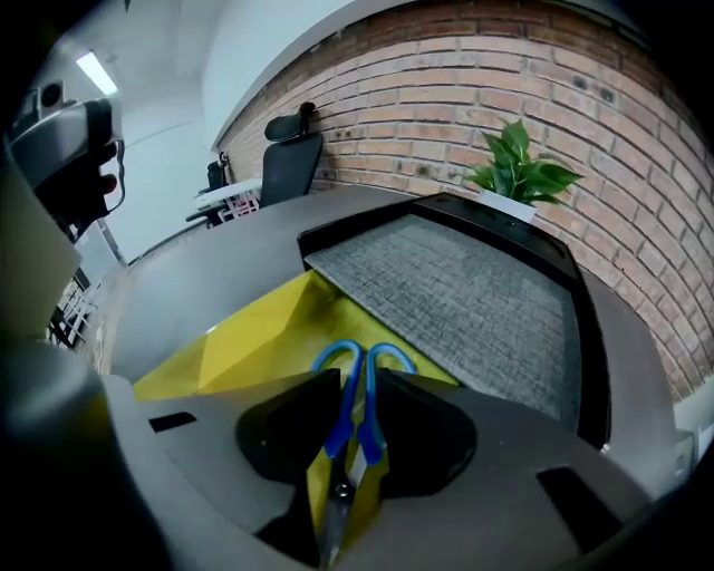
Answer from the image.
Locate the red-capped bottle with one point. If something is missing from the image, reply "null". null
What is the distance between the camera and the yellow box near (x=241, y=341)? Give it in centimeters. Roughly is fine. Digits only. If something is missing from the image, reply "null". 11
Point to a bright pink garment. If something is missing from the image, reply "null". null
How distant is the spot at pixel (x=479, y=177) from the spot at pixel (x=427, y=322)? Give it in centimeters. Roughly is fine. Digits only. 30
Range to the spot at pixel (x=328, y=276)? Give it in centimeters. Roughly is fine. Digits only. 11
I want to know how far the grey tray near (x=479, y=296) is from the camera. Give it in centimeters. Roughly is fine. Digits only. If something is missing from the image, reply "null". 9
